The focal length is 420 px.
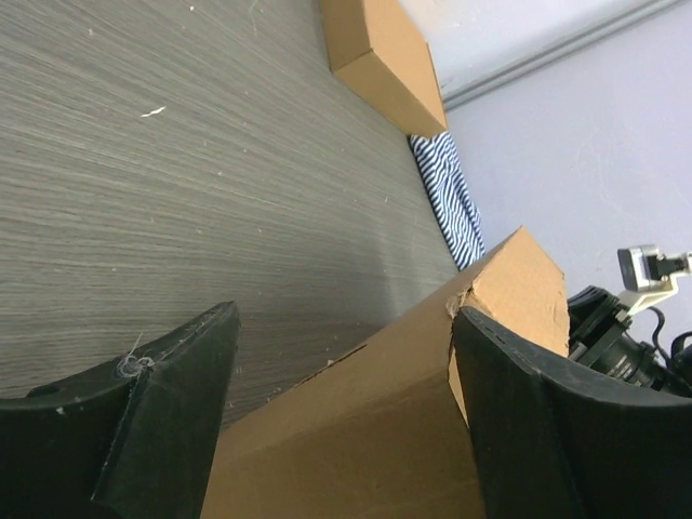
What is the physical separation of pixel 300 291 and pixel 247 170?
4.37 inches

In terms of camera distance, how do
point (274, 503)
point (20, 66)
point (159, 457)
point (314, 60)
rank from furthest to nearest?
point (314, 60) > point (20, 66) > point (274, 503) > point (159, 457)

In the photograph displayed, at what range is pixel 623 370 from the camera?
37.5 cm

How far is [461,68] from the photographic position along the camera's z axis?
0.87 metres

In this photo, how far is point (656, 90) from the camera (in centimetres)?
74.4

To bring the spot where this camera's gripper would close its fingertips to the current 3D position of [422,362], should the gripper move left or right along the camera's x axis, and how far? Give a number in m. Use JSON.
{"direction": "right", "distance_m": 0.028}

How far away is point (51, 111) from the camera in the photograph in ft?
0.75

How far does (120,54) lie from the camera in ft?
0.90

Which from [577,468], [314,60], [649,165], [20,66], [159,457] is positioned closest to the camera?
[577,468]

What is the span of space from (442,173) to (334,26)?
12.58 inches

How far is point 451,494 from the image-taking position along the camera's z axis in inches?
5.21

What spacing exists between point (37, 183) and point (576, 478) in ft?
0.83

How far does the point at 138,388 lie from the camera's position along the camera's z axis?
80 millimetres

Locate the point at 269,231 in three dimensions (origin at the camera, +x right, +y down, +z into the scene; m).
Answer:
(-0.064, -0.025, 0.355)

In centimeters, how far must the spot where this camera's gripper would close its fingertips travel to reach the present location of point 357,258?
31.9

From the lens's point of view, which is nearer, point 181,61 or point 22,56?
point 22,56

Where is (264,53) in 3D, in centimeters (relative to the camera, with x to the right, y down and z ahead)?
(-8.2, -20.7, 41.9)

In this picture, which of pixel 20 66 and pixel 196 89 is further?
pixel 196 89

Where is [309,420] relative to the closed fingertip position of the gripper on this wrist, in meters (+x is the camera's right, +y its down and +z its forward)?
(-0.012, 0.045, 0.016)

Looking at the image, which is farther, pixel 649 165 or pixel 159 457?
pixel 649 165

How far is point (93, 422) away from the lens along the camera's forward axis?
2.61 inches

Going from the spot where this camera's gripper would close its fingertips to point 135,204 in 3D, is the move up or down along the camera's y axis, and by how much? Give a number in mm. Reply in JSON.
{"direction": "up", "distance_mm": 51}

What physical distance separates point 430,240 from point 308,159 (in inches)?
12.23

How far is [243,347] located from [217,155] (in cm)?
14.8

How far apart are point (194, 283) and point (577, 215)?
29.66 inches

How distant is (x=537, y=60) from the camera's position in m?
0.84

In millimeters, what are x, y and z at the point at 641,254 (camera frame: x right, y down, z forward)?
(267, -6, 380)
